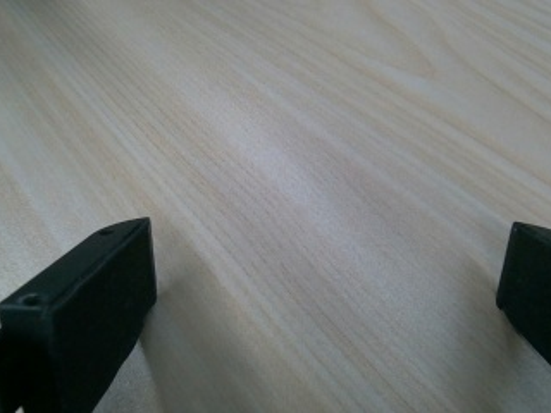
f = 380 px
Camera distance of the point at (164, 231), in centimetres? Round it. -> Approximately 11cm.
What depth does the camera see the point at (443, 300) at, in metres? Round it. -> About 0.10m.
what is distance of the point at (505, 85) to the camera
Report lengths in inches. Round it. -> It's about 5in away.
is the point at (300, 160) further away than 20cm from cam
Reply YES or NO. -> NO
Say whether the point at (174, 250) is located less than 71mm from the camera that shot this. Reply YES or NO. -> NO
